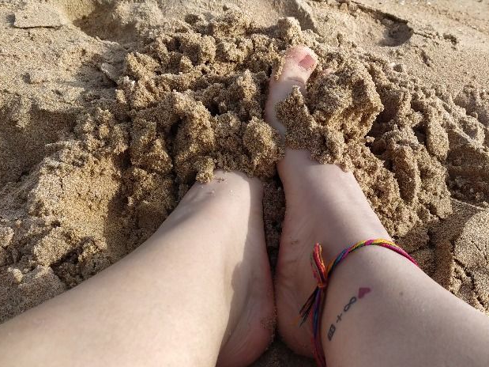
Q1. What depth would a depth sensor at the camera report for the woven friendship bracelet at (323, 285)? Answer in centimeters. Use a full sentence.
A1. The distance between the lens and the woven friendship bracelet at (323, 285) is 36.7 centimeters.

